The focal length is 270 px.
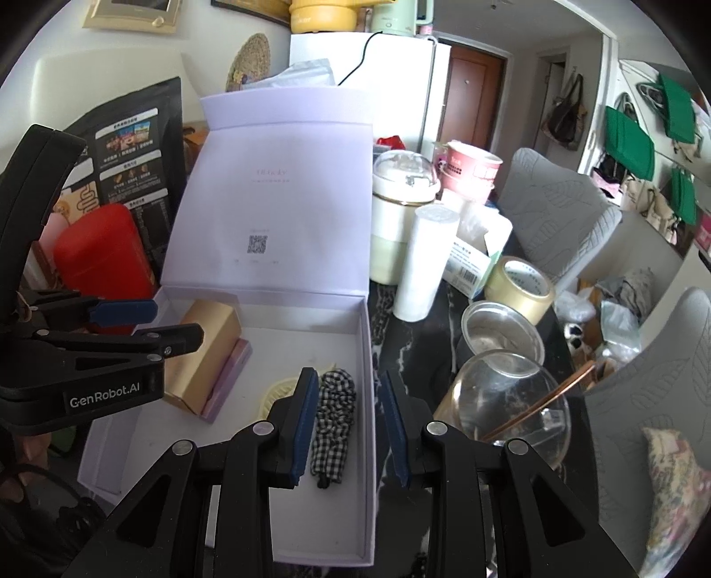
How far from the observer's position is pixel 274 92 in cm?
24.8

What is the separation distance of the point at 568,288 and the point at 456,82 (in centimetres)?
286.5

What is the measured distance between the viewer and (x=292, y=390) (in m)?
0.221

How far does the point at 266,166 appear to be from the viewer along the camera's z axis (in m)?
0.275

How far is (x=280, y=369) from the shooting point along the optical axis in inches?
10.04

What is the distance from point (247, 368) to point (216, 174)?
0.225 meters

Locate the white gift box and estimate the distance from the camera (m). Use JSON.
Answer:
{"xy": [367, 338], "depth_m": 0.226}

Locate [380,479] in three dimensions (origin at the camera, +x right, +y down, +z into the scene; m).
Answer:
(0.025, 0.143, 0.190)

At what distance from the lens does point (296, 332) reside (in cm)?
28.8

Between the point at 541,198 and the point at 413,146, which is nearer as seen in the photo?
the point at 541,198

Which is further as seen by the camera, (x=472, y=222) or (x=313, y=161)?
(x=472, y=222)

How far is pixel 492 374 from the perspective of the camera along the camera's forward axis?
0.494ft

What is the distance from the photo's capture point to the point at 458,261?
34.8 cm

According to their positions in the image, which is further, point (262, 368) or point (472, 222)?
point (472, 222)

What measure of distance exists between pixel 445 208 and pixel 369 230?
83 mm

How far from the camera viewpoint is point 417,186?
25.8 cm

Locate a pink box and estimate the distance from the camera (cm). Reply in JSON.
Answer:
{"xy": [229, 378], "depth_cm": 22.7}

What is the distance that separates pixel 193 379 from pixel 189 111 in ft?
1.765

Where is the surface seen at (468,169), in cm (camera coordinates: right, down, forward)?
(16.6, -18.7, 32.4)
